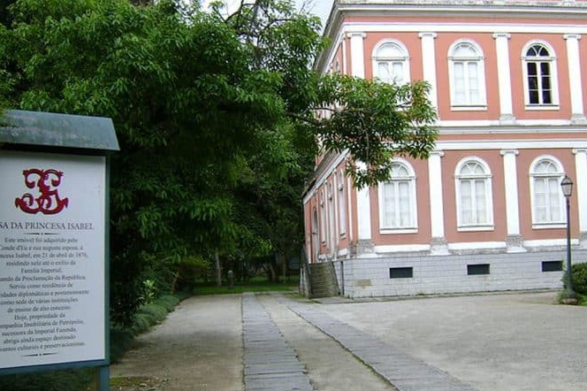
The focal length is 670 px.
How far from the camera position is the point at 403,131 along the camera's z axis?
1122 cm

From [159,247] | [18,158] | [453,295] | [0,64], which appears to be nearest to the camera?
[18,158]

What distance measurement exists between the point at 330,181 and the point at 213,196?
73.6 feet

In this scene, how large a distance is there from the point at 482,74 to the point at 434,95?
2.22 metres

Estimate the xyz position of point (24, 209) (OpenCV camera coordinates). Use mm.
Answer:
(-2266, 116, 5765)

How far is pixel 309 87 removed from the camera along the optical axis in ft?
35.3

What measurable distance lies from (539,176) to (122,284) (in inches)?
797

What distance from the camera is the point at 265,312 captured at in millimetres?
20324

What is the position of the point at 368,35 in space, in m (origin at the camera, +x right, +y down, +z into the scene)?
(2.88, -6.14, 26.00)

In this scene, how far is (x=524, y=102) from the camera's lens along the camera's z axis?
26767mm

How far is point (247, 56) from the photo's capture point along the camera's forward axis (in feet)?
32.5

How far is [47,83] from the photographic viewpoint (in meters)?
10.4

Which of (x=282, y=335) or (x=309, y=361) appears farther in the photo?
(x=282, y=335)

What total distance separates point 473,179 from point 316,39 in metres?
17.0

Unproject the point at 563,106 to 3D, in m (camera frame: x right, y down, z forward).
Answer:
(10.91, -3.59, 26.96)

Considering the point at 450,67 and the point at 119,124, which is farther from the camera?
the point at 450,67

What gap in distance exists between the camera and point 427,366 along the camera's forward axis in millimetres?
8918

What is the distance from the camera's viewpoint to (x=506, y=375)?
8.18 metres

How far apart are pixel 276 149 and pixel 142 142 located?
2.90 metres

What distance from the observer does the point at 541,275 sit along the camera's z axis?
84.8ft

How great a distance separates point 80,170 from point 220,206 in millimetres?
2813

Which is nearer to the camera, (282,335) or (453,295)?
(282,335)

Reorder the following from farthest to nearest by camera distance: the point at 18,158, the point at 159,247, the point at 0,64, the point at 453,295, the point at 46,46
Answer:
1. the point at 453,295
2. the point at 0,64
3. the point at 46,46
4. the point at 159,247
5. the point at 18,158
